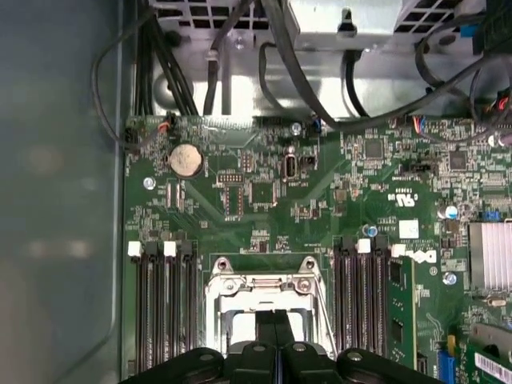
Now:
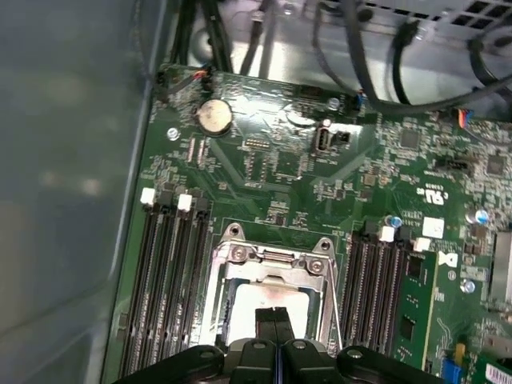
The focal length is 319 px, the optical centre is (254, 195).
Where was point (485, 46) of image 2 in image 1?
[431, 47]
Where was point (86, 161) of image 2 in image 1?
[68, 235]
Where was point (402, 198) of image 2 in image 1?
[375, 206]
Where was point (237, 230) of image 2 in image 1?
[224, 264]
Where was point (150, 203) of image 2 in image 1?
[138, 255]
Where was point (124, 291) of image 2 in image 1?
[128, 340]
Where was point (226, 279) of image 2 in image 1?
[221, 313]
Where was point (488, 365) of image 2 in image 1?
[476, 353]
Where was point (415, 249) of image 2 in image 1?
[393, 255]
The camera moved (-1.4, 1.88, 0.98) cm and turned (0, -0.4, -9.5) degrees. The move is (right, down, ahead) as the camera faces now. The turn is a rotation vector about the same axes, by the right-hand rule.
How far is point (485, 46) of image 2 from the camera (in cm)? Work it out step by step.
Same point in image 1: (431, 47)
Lens distortion: small
Corrected for the turn = (431, 47) rotated by (0, 0.4, 9.5) degrees = (456, 78)
Shift in y = 78 - 46 = 32 px
Pixels from centre = 78 - 195 = -117 px
Depth = (focal length * move down - pixels from centre * move ahead) / shift = (319 * 1.88 - (-117) * 0.98) / 32 = (599.72 - (-114.66)) / 32 = 714.38 / 32 = 22.3 cm
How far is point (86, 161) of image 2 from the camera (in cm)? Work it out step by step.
Same point in image 1: (68, 235)
Lens distortion: small
Corrected for the turn = (68, 235) rotated by (0, 0.4, 9.5) degrees = (67, 204)
Shift in y = 204 - 161 = 43 px
Pixels from centre = 204 - 195 = 9 px
Depth = (focal length * move down - pixels from centre * move ahead) / shift = (319 * 1.88 - 9 * 0.98) / 43 = (599.72 - 8.82) / 43 = 590.9 / 43 = 13.7 cm
